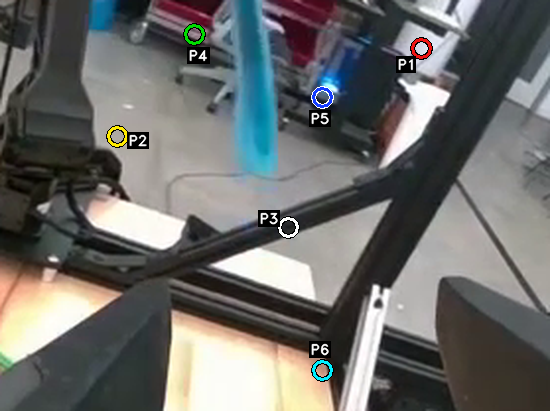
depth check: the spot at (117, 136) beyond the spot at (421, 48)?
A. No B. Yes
A. No
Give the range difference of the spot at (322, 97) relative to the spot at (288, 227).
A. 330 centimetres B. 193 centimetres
A. 330 centimetres
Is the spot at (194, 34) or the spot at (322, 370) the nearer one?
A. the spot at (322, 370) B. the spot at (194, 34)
A. the spot at (322, 370)
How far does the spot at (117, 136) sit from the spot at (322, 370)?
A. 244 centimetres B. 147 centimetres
A. 244 centimetres
